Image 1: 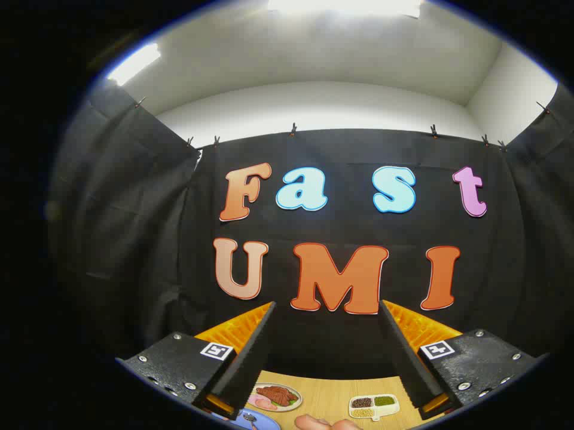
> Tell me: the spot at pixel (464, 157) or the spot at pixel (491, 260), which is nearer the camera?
the spot at pixel (491, 260)
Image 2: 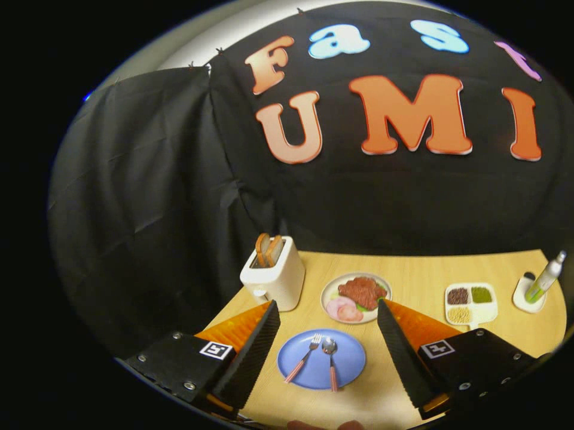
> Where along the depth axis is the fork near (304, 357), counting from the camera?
about 321 millimeters
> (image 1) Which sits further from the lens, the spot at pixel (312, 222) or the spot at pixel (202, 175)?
the spot at pixel (202, 175)
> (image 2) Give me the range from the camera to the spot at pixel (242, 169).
about 933 millimeters
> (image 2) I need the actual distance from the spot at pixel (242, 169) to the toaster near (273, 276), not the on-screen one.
about 678 millimeters
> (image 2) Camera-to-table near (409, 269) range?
about 510 millimeters
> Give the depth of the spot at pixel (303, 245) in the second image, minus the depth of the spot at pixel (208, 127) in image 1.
-411 millimeters
